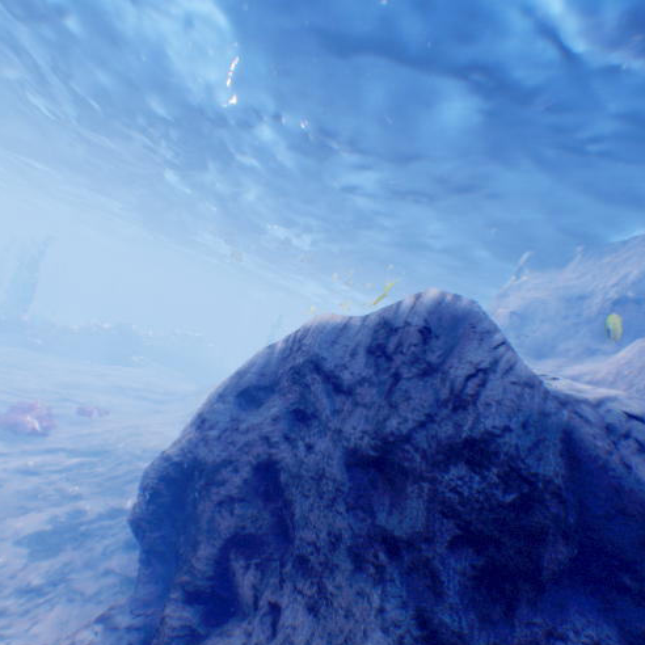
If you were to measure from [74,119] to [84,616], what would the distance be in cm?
2080

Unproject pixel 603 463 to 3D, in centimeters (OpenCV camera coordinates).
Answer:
(238, 121, 356)

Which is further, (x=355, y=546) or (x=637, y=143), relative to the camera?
(x=637, y=143)

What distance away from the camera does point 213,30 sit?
10820mm

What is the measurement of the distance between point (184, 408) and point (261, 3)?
1631 centimetres

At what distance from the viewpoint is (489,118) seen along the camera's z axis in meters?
10.6

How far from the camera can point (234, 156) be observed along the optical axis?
17.7 metres

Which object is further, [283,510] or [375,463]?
[283,510]

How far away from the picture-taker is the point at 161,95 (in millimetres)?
14772

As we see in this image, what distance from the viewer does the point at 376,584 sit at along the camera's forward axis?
11.9 ft

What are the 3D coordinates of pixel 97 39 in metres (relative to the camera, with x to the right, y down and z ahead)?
(-6.74, -8.39, 12.87)

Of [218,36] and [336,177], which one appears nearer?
[218,36]

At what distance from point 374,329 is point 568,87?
296 inches

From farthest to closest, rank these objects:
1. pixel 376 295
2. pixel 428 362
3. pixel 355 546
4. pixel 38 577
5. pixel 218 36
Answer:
pixel 376 295
pixel 218 36
pixel 38 577
pixel 428 362
pixel 355 546

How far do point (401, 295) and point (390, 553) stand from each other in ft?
94.7

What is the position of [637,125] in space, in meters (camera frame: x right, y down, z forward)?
(6.62, -4.11, 9.30)

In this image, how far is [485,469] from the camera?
3584 mm

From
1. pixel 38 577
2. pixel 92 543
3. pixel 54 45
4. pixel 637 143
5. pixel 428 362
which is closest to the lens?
pixel 428 362

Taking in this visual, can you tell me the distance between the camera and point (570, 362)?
34.5 ft

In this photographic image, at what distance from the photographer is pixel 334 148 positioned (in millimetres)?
14378

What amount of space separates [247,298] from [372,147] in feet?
206

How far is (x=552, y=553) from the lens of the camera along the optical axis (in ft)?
11.0

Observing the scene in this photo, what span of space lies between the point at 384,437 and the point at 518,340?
950cm
